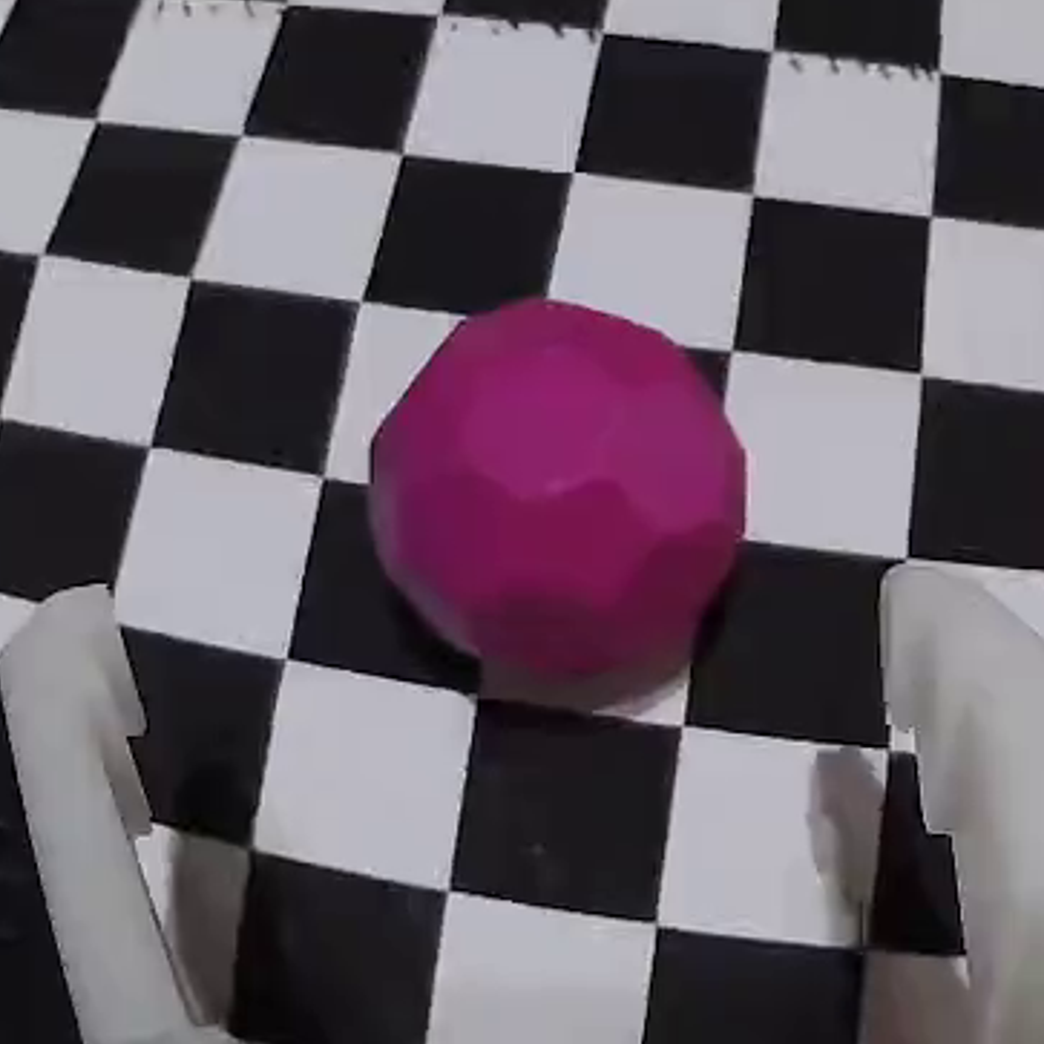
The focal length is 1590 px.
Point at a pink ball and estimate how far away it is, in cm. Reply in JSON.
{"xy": [565, 490], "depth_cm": 12.6}
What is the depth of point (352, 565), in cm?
15.4
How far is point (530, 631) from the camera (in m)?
0.129
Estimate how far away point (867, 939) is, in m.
0.140
